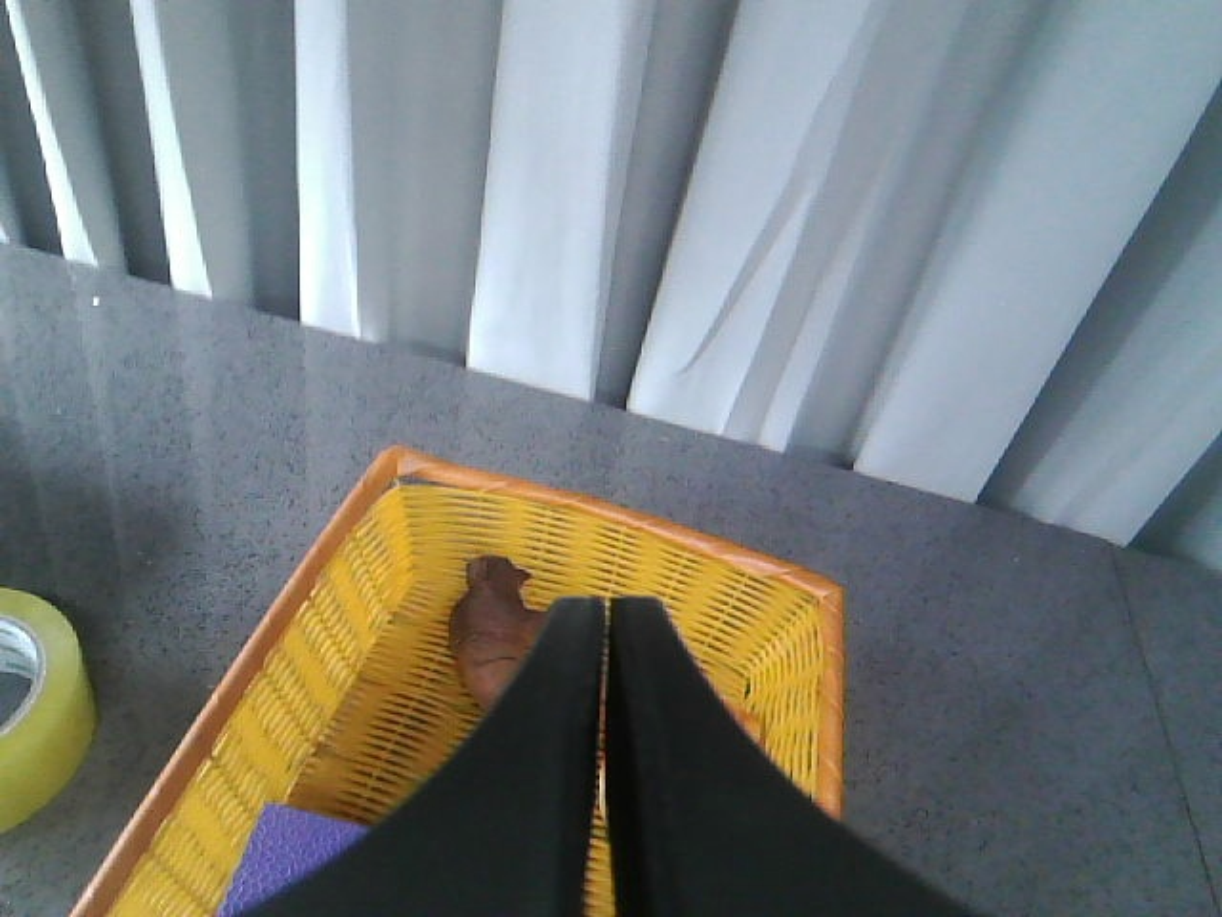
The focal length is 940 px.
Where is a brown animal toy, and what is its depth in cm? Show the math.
Pixel: (493, 629)
Opposite edges: (462, 680), (518, 567)
Size in the image = √((518 − 462)² + (680 − 567)²) = 126 px
True size ≈ 7.1 cm
Depth = focal length × true size ÷ size in the image = 940 × 7.1 ÷ 126 = 53.0 cm
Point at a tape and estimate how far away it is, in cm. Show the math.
Pixel: (48, 730)
Opposite edges: (47, 604), (47, 803)
Size in the image = 803 − 604 = 199 px
True size ≈ 9.4 cm
Depth = focal length × true size ÷ size in the image = 940 × 9.4 ÷ 199 = 44.4 cm
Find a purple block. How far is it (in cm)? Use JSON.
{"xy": [291, 841], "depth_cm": 38.4}
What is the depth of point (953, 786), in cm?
54.6
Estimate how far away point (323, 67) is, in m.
0.597
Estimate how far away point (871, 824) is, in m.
0.519
